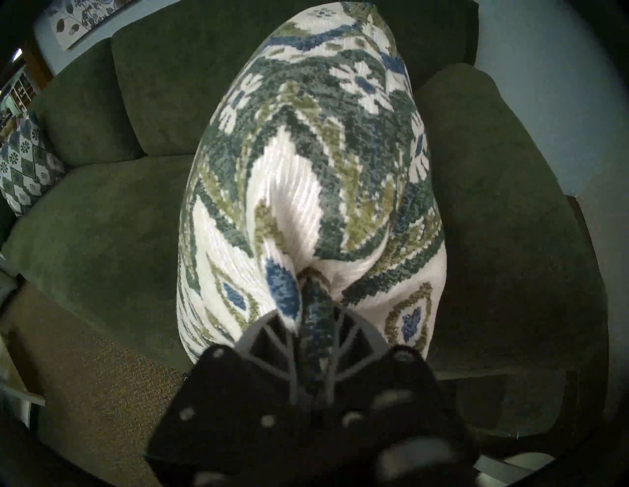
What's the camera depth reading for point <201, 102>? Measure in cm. 59.9cm.
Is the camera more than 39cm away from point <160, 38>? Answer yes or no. Yes.
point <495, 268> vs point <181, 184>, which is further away Point <181, 184>.
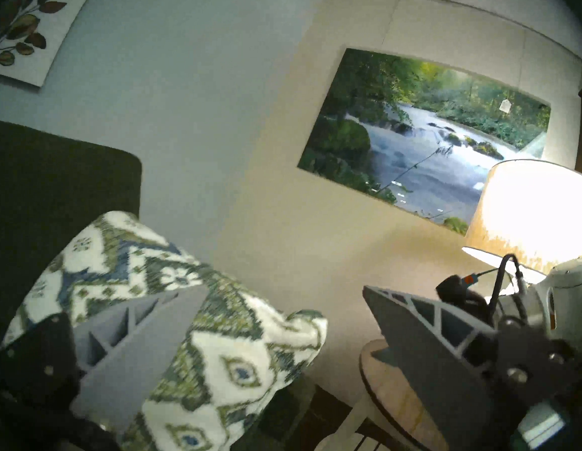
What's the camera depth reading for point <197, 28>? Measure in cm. 89.3cm.
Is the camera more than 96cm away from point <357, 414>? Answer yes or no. No.
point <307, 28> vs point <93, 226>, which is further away Point <307, 28>.
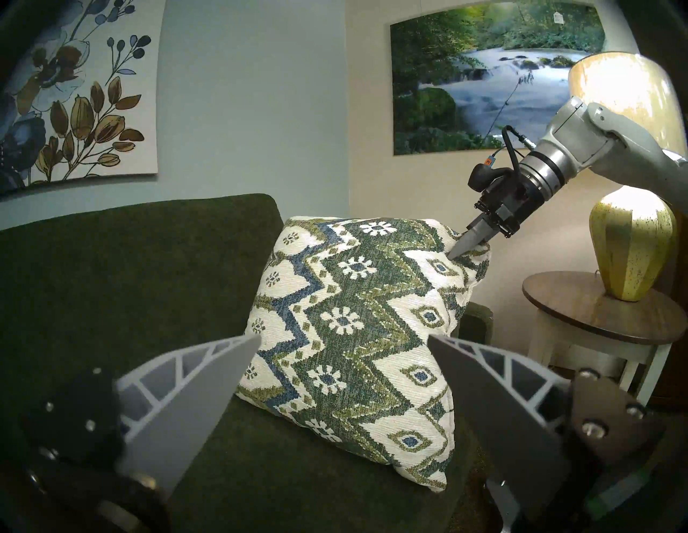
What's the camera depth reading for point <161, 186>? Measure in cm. 86.3cm.
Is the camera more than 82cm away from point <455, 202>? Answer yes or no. Yes.
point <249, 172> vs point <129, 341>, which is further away Point <249, 172>.
